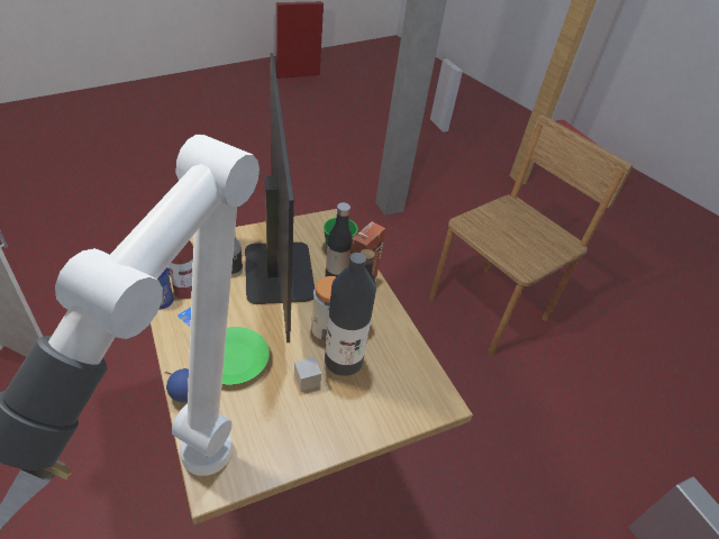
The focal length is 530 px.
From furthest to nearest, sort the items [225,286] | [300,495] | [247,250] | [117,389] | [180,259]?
1. [117,389]
2. [300,495]
3. [247,250]
4. [180,259]
5. [225,286]

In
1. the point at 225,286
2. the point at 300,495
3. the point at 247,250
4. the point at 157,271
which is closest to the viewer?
the point at 157,271

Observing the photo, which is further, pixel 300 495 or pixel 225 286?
pixel 300 495

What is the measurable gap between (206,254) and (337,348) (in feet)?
1.515

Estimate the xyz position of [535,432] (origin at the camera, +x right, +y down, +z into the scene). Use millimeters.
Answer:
(676, 629, 2036)

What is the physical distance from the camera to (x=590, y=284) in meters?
2.698

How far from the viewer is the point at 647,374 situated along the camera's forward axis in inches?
90.82

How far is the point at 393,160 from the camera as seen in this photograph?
2.699 meters

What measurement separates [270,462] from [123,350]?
4.428 ft

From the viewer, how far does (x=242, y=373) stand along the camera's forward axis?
1.134 metres

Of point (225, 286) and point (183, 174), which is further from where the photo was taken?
point (225, 286)

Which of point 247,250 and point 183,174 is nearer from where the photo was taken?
point 183,174

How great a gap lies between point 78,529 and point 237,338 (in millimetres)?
967

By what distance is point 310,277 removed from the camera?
4.458 feet

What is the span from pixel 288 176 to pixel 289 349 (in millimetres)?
451

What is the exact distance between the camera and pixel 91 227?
261.4 cm

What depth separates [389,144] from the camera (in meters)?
2.708

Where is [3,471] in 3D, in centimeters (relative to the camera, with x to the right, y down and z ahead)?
(-115.7, 65.6, 172.3)

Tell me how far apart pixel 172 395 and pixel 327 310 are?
0.355 metres

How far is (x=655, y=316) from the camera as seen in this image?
2580 millimetres

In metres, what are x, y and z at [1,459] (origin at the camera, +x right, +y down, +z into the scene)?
(-0.341, 0.181, 0.504)

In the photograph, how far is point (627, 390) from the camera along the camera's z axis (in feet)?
7.325

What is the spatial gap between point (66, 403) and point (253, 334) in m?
0.674
